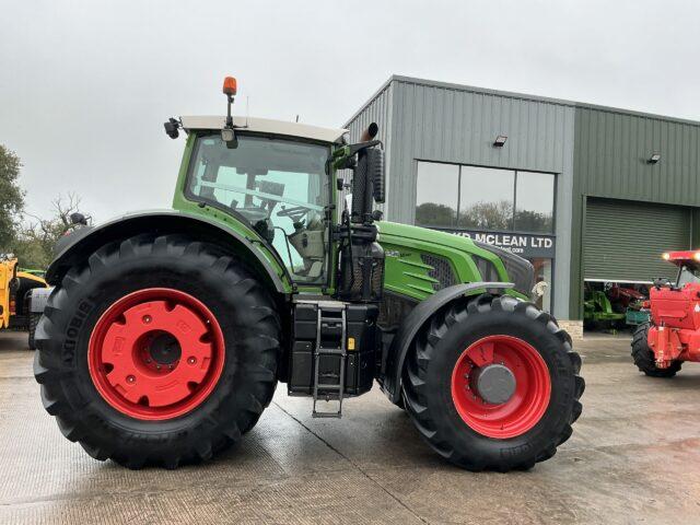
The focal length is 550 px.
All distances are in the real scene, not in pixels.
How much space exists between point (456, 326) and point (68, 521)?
99.4 inches

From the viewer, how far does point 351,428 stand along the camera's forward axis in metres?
4.75

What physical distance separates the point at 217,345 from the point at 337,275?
1.04m

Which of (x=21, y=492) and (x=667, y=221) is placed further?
(x=667, y=221)

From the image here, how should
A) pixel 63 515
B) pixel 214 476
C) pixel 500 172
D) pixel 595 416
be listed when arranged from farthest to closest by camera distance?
pixel 500 172
pixel 595 416
pixel 214 476
pixel 63 515

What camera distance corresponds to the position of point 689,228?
16.4 m

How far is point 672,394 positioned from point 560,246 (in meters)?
7.97

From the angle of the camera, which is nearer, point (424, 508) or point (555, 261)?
point (424, 508)

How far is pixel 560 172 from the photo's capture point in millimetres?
14453

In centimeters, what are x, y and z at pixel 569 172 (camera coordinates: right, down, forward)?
(582, -240, 1455)

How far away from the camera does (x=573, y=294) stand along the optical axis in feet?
48.0

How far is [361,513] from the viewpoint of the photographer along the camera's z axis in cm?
300

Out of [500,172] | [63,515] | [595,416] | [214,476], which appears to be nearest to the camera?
[63,515]

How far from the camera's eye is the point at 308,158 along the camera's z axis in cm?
411

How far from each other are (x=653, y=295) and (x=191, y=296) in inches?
286

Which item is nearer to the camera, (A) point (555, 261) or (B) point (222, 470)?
(B) point (222, 470)

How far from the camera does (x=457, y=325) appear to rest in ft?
12.3

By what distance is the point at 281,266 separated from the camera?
3.98 meters

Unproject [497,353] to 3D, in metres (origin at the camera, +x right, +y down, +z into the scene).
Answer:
(1.07, 0.66, 3.97)

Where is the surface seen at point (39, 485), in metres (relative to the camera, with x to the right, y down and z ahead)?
(-1.85, 1.33, 3.26)

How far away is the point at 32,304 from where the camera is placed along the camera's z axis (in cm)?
943

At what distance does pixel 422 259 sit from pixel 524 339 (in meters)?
1.09

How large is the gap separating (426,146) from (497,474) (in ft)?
34.1
